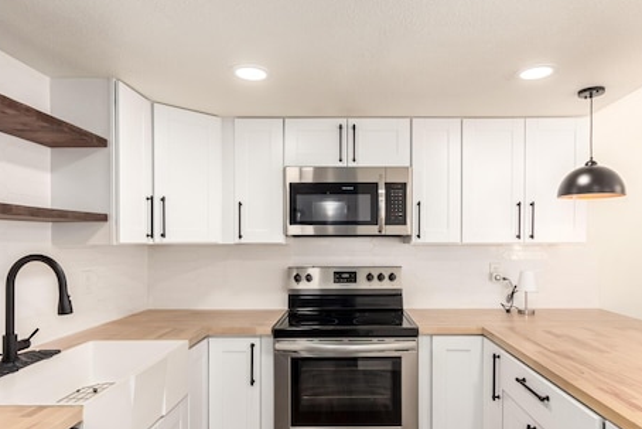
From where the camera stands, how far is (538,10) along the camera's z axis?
140 centimetres

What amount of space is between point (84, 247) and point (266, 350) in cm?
114

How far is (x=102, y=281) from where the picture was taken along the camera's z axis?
7.85 feet

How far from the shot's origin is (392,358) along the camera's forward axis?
2117 millimetres

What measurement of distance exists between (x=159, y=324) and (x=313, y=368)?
3.09 feet

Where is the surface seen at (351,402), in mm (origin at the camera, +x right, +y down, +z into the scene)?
(172, 1045, 2109)

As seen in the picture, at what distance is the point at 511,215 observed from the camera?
251cm

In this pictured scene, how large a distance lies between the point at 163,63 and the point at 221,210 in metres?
0.98

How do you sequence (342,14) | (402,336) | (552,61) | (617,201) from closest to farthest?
(342,14) → (552,61) → (402,336) → (617,201)

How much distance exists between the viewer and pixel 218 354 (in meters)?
2.22

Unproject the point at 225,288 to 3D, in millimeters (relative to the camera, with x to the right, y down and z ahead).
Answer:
(-677, 538, 2866)

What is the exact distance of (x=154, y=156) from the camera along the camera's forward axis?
240cm

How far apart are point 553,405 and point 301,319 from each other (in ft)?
4.90

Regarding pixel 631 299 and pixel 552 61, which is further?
pixel 631 299

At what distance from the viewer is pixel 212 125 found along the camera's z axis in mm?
2631

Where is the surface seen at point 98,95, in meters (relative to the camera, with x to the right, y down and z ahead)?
(-1.11, -0.58, 2.13)

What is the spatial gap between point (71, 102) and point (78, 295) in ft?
3.25

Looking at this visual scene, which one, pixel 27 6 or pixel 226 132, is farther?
pixel 226 132

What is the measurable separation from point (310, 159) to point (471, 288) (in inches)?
57.2

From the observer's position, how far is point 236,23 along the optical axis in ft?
5.08

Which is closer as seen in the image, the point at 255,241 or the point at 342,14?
the point at 342,14

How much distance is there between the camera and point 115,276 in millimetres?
2519

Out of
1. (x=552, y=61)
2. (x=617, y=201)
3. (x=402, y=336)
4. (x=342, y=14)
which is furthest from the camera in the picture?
(x=617, y=201)
